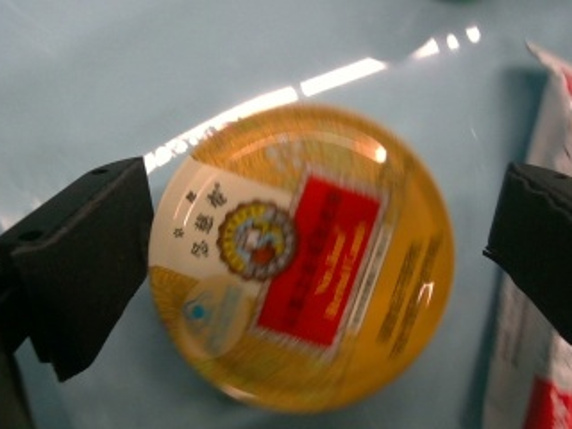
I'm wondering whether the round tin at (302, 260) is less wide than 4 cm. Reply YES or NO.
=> NO
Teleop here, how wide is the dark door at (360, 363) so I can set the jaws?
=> not found
